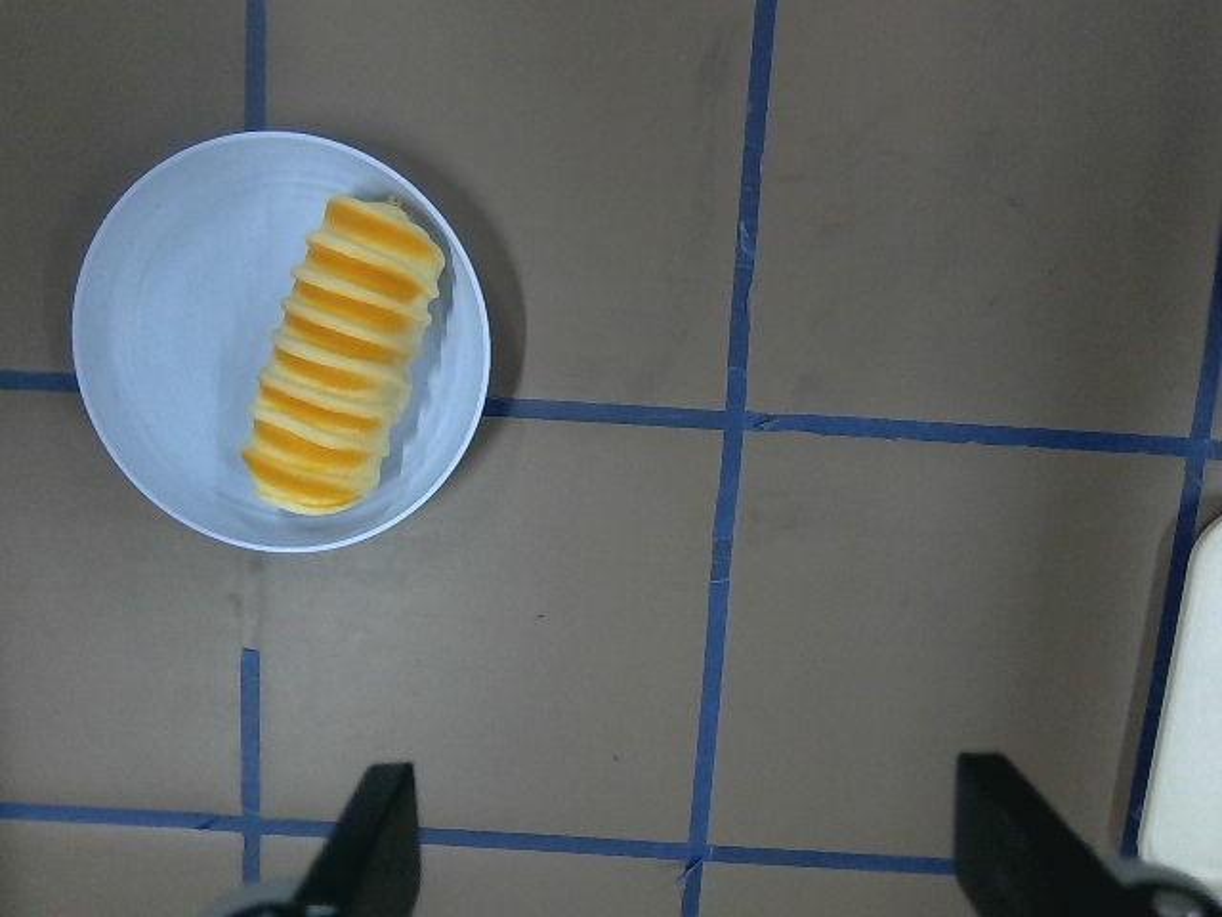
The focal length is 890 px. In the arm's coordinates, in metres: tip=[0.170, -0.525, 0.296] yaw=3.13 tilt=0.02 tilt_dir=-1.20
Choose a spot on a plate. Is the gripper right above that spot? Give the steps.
Plate: at (184, 281)
Going straight down, the gripper lands at: (645, 518)
Gap right in the image ≈ -0.227 m
Gap up in the image ≈ 0.126 m
Image right, in the arm's axes = (cos(yaw), sin(yaw)) = (cos(3.13), sin(3.13)) = (-1.000, 0.012)
Image up, in the arm's axes = (-sin(yaw), cos(yaw)) = (-0.012, -1.000)
Move = gap right × image right + gap up × image up = -0.227 × (-1.000, 0.012) + 0.126 × (-0.012, -1.000) = (0.225, -0.129) m
Target = tip + move = (0.170, -0.525) + (0.225, -0.129) = (0.395, -0.654) m
Distance to move = √(0.225² + (-0.129)²) = 0.259 m
Lined up (within 0.02 m)? 0.259 ≥ 0.02, so no
